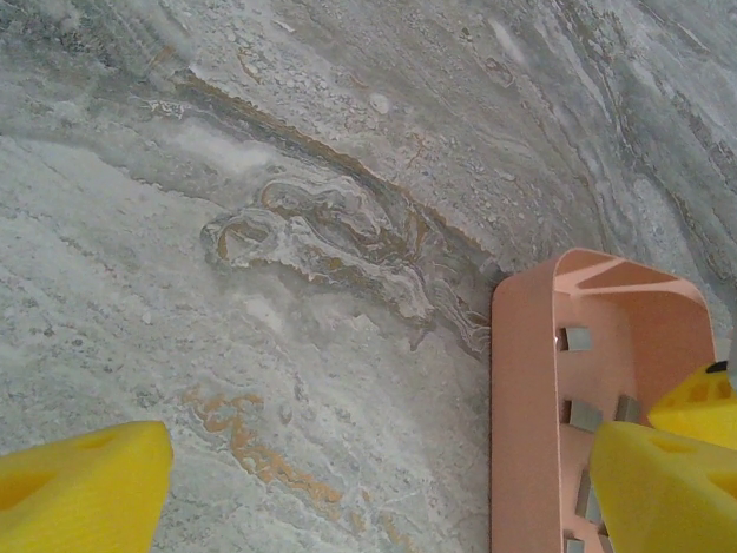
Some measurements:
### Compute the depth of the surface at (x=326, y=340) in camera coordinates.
18.5 cm

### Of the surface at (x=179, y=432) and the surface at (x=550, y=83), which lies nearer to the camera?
The surface at (x=179, y=432)

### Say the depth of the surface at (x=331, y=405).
18.1 cm

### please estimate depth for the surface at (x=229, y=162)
17.9 cm

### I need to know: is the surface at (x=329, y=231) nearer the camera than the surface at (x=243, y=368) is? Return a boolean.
False

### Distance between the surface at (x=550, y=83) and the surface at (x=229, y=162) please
21.9 cm

